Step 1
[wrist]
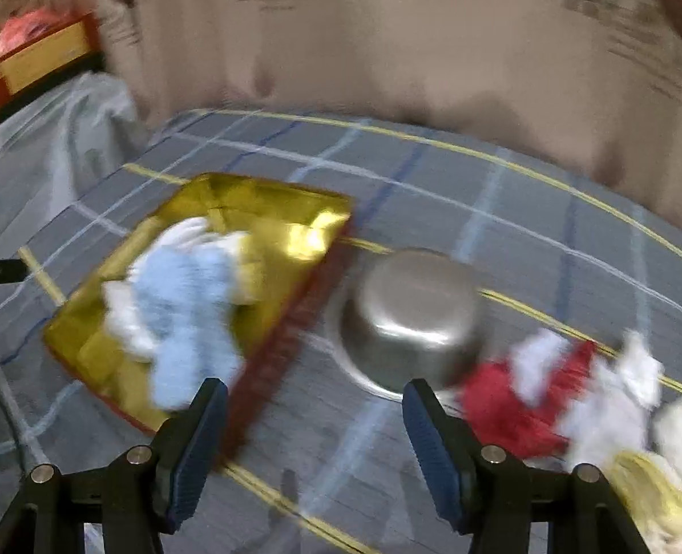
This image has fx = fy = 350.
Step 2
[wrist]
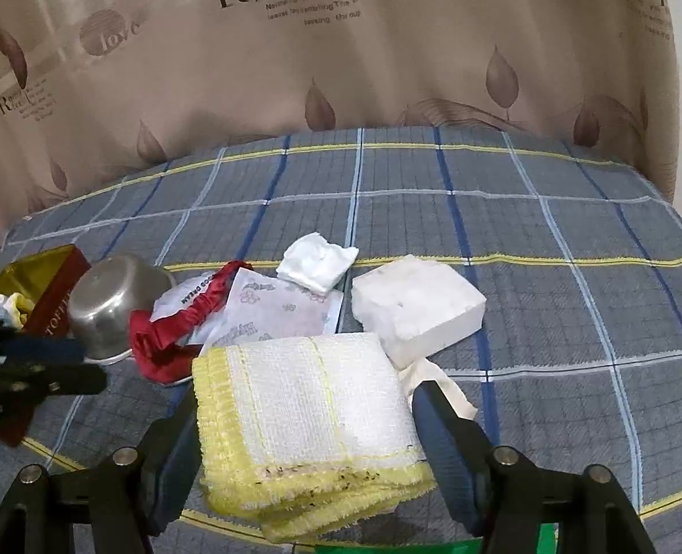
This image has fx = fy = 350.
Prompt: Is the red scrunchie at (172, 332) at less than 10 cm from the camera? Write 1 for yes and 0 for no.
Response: 0

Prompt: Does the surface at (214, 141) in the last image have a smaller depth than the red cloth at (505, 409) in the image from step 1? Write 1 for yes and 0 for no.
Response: 0

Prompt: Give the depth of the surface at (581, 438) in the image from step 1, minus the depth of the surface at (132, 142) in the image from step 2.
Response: -32.8 cm

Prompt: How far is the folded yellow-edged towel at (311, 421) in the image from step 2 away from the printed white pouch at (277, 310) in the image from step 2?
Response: 14.4 cm

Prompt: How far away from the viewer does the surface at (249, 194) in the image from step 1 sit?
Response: 34.2 cm

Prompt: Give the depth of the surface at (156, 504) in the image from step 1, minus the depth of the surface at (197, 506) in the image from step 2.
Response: -10.9 cm

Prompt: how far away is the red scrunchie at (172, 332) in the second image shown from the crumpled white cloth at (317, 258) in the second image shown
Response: 12.4 cm

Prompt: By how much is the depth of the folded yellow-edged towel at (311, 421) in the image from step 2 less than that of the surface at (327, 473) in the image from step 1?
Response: 8.9 cm

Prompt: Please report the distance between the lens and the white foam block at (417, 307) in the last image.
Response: 21.5 cm

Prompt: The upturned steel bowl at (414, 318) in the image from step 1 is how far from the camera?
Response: 21.8 cm

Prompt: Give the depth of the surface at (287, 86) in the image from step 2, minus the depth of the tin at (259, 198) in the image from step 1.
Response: 9.7 cm

